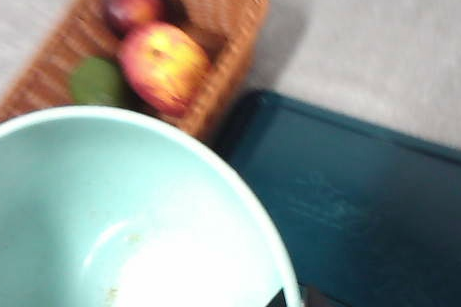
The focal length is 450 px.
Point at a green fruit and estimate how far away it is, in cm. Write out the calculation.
Location: (98, 84)
Edges: (70, 79), (125, 83)
Apparent size = √((125 - 70)² + (83 - 79)²) = 55 px
Real size ≈ 4.8 cm
Depth = focal length × real size / apparent size = 450 × 4.8 / 55 = 39.3 cm
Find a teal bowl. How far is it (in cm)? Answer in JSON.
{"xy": [118, 239], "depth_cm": 16.6}
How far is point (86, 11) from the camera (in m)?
0.43
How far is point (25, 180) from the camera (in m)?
0.14
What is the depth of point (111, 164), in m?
0.14
